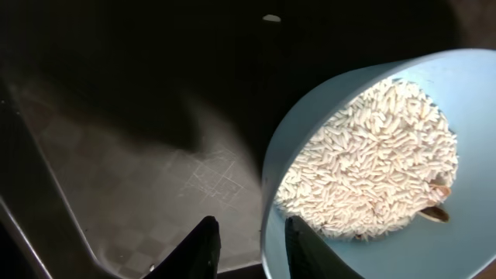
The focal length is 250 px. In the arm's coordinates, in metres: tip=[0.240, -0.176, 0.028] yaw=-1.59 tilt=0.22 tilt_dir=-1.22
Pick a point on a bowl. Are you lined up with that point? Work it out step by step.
Bowl: pixel (435, 250)
Going straight down, the gripper lands at: (233, 180)
Gap right in the picture ≈ 0.097 m
Gap up in the picture ≈ -0.031 m
Picture right, in the arm's axes = (cos(yaw), sin(yaw)) = (cos(-1.59), sin(-1.59)) = (-0.019, -1.000)
Picture up, in the arm's axes = (-sin(yaw), cos(yaw)) = (1.000, -0.019)
Move = gap right * picture right + gap up * picture up = 0.097 * (-0.019, -1.000) + (-0.031) * (1.000, -0.019) = (-0.033, -0.096) m
New position = tip + move = (0.240, -0.176) + (-0.033, -0.096) = (0.207, -0.272) m
Length of the move = sqrt((-0.033)^2 + (-0.096)^2) = 0.102 m
Lined up (within 0.02 m)? 0.102 >= 0.02, so no
